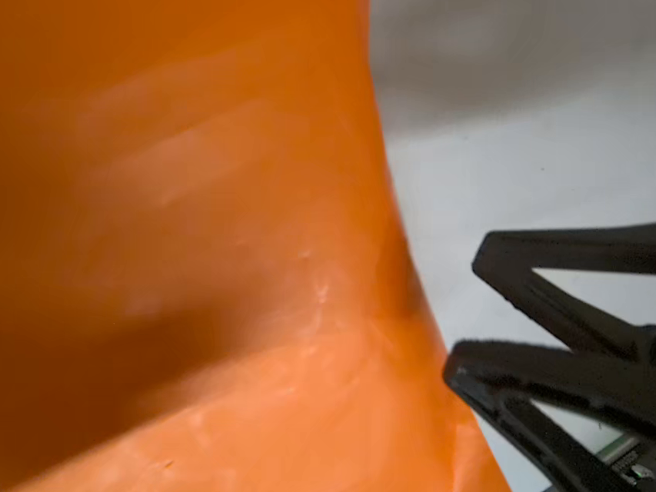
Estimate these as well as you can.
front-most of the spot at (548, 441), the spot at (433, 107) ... spot at (548, 441)
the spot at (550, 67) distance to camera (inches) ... 10
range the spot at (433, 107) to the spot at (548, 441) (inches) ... 5
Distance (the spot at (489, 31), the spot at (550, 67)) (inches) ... 2
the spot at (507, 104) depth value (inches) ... 9
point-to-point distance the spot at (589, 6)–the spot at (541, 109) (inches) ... 2
